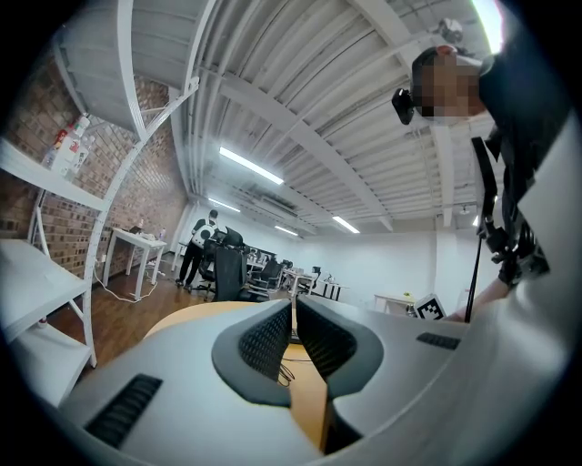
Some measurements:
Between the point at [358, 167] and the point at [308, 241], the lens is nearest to the point at [358, 167].
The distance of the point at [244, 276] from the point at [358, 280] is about 333 centimeters.
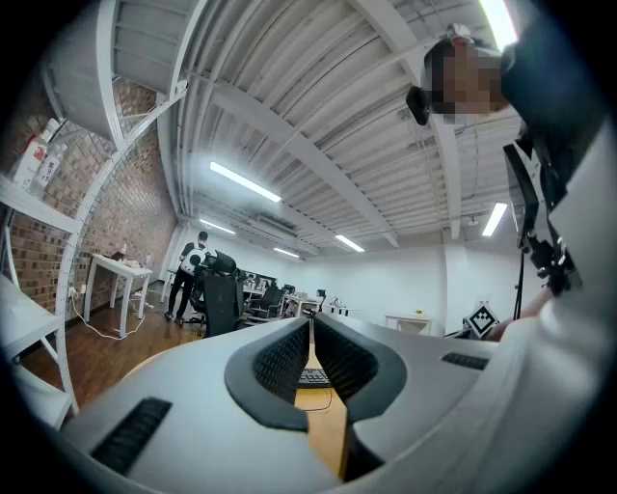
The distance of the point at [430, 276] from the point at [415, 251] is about 75 centimeters.
